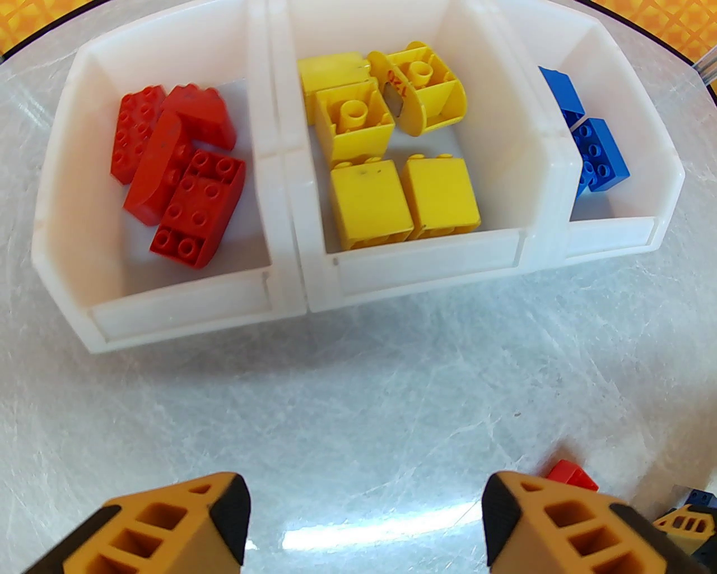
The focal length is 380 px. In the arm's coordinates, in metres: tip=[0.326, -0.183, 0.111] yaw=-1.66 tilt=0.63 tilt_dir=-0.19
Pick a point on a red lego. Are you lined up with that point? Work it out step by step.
Red lego: at (200, 210)
Going straight down, the gripper lands at: (323, 417)
Gap right in the image ≈ -0.066 m
Gap up in the image ≈ 0.105 m
Image right, in the arm's axes = (cos(yaw), sin(yaw)) = (cos(-1.66), sin(-1.66)) = (-0.089, -0.996)
Image up, in the arm's axes = (-sin(yaw), cos(yaw)) = (0.996, -0.089)
Move = gap right × image right + gap up × image up = -0.066 × (-0.089, -0.996) + 0.105 × (0.996, -0.089) = (0.110, 0.056) m
Goal = tip + move = (0.326, -0.183) + (0.110, 0.056) = (0.436, -0.127) m
Distance to move = √(0.110² + 0.056²) = 0.123 m
Lined up (within 0.02 m)? 0.123 ≥ 0.02, so no
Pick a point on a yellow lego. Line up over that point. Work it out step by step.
Yellow lego: at (424, 94)
Going straight down, the gripper lands at: (323, 417)
Gap right in the image ≈ 0.049 m
Gap up in the image ≈ 0.168 m
Image right, in the arm's axes = (cos(yaw), sin(yaw)) = (cos(-1.66), sin(-1.66)) = (-0.089, -0.996)
Image up, in the arm's axes = (-sin(yaw), cos(yaw)) = (0.996, -0.089)
Move = gap right × image right + gap up × image up = 0.049 × (-0.089, -0.996) + 0.168 × (0.996, -0.089) = (0.163, -0.064) m
Goal = tip + move = (0.326, -0.183) + (0.163, -0.064) = (0.489, -0.247) m
Distance to move = √(0.163² + (-0.064)²) = 0.175 m
Lined up before the move (within 0.02 m)? 0.175 ≥ 0.02, so no
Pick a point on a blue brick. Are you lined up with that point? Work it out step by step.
Blue brick: at (561, 86)
Going straight down, the gripper lands at: (323, 417)
Gap right in the image ≈ 0.160 m
Gap up in the image ≈ 0.212 m
Image right, in the arm's axes = (cos(yaw), sin(yaw)) = (cos(-1.66), sin(-1.66)) = (-0.089, -0.996)
Image up, in the arm's axes = (-sin(yaw), cos(yaw)) = (0.996, -0.089)
Move = gap right × image right + gap up × image up = 0.160 × (-0.089, -0.996) + 0.212 × (0.996, -0.089) = (0.197, -0.178) m
Goal = tip + move = (0.326, -0.183) + (0.197, -0.178) = (0.523, -0.361) m
Distance to move = √(0.197² + (-0.178)²) = 0.266 m
Lined up (within 0.02 m)? 0.266 ≥ 0.02, so no
